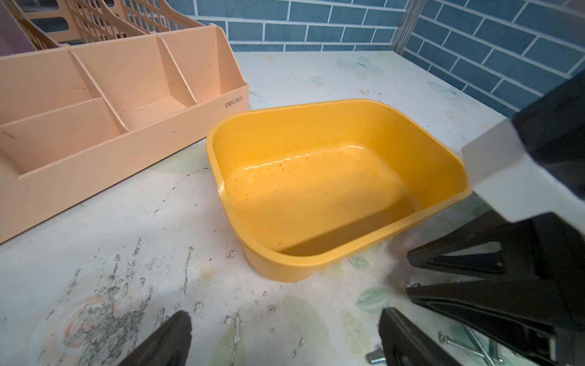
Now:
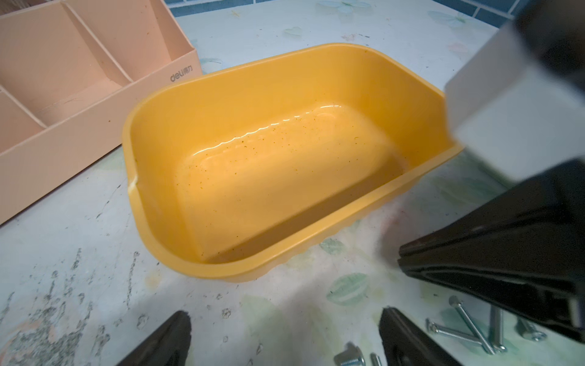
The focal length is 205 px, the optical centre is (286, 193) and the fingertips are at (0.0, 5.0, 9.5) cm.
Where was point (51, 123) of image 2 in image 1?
[132, 127]
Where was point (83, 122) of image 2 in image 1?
[156, 130]
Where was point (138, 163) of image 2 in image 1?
[220, 170]
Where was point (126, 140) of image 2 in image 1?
[210, 150]
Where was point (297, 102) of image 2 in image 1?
[328, 139]
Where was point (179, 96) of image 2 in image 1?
[245, 122]
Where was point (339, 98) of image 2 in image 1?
[360, 140]
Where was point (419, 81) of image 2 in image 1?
[430, 138]
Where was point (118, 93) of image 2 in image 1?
[187, 111]
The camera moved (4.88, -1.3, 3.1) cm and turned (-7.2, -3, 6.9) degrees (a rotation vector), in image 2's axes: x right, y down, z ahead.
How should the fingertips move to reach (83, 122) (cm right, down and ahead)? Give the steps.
Same point in image 1: (156, 130)
Lens distortion: small
With the camera's turn undone = (156, 130) rotated by (7.2, 3, -6.9) degrees = (157, 119)
Parallax in x = 157 - 83 = 74 px
Pixels from centre = 157 - 286 = -129 px
Depth = (focal length * move right - pixels from centre * move ahead) / parallax = (205 * 4.88 - (-129) * 3.1) / 74 = (1000.4 - (-399.9)) / 74 = 1400.3 / 74 = 18.9 cm
Right of the camera: about -18.7 cm
Down from the camera: about -6.2 cm
Offset = (right, down, depth) - fingertips = (-18.7, -6.2, 18.9) - (0.0, 5.0, 9.5) = (-18.7, -11.2, 9.4) cm
Would closing now pinch that exact spot? no
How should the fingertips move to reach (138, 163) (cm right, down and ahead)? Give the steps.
Same point in image 1: (220, 170)
Lens distortion: small
With the camera's turn undone = (220, 170) rotated by (7.2, 3, -6.9) degrees = (227, 152)
Parallax in x = 227 - 138 = 89 px
Pixels from centre = 227 - 286 = -59 px
Depth = (focal length * move right - pixels from centre * move ahead) / parallax = (205 * 4.88 - (-59) * 3.1) / 89 = (1000.4 - (-182.9)) / 89 = 1183.3 / 89 = 13.3 cm
Right of the camera = (x - centre x) * depth / focal length = (138 - 286) * 13.3 / 205 = -9.6 cm
Down from the camera = (y - centre y) * depth / focal length = (163 - 193) * 13.3 / 205 = -1.9 cm
Offset = (right, down, depth) - fingertips = (-9.6, -1.9, 13.3) - (0.0, 5.0, 9.5) = (-9.6, -6.9, 3.8) cm
Would closing now pinch that exact spot? no
